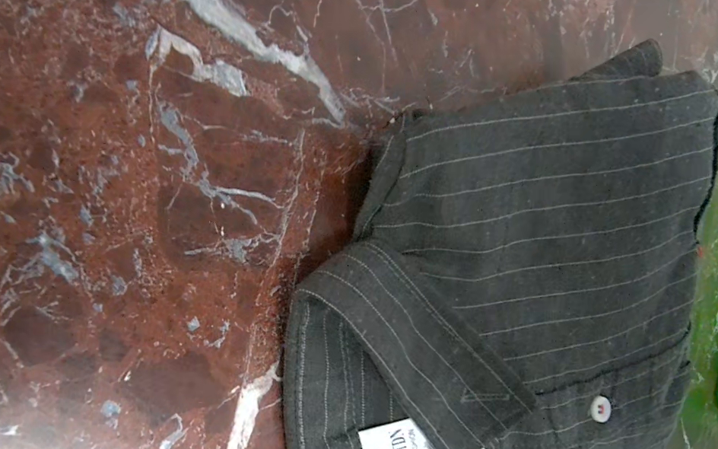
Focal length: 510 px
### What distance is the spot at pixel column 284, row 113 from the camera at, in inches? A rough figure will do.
approx. 8 inches

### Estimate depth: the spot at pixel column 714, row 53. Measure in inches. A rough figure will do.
approx. 19 inches

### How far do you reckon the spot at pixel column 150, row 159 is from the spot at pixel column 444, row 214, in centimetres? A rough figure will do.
approx. 11 centimetres

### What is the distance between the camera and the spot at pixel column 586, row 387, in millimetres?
approx. 268 millimetres

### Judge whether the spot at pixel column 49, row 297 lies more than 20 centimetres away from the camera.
no

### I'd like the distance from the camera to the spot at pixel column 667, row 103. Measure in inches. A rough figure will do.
approx. 11 inches

